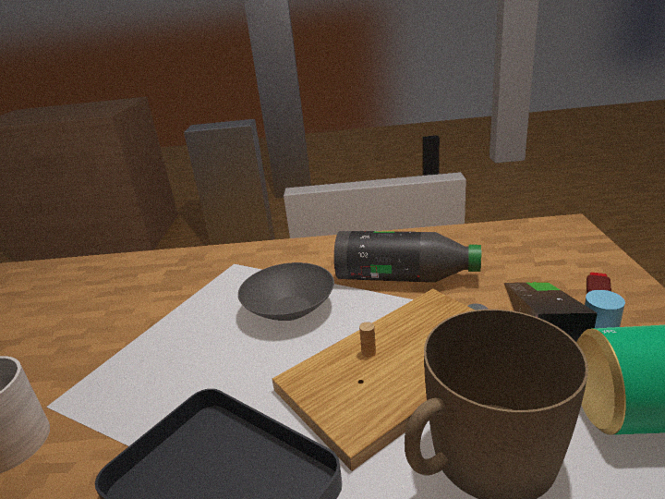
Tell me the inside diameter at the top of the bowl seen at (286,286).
Roughly 10.1 centimetres
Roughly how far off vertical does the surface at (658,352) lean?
Roughly 70 deg
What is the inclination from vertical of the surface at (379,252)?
Roughly 36 deg
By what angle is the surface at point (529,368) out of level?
Roughly 86 deg
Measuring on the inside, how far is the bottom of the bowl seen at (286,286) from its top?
Roughly 2.8 centimetres
